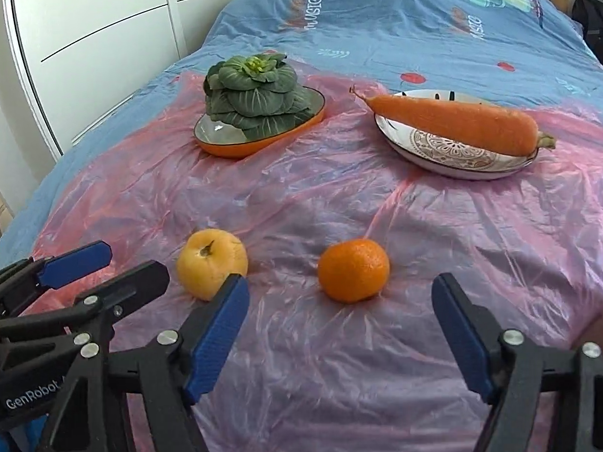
Operator: From where this photo was taken, how far away is the blue bedspread at (406, 25)? (Unit: centimeters)
Robot: 74.1 cm
Operator: What's the grasp width for the smooth orange fruit at (353, 271)? (Unit: centimeters)
Robot: 4.5 cm
Operator: What depth does the camera see the patterned plate at (449, 158) at? (Unit: centimeters)
Robot: 26.4 cm
Operator: I want to know how far the smooth orange fruit at (353, 271) is from the camera. (Unit: centimeters)
Robot: 17.1 cm
